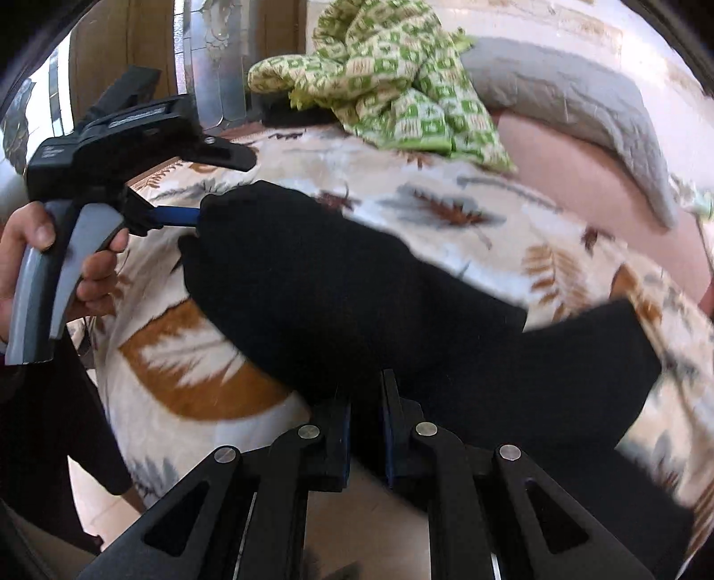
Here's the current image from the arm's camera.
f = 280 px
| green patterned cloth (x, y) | (392, 80) |
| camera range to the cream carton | Not visible. |
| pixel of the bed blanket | (187, 356) |
